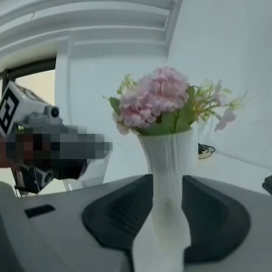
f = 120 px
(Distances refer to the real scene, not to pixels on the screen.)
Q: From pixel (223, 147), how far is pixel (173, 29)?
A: I'd say 1053 millimetres.
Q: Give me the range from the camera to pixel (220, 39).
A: Somewhere near 341 millimetres.
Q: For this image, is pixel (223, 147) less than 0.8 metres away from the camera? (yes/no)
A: yes
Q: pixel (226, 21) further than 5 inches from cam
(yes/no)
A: yes
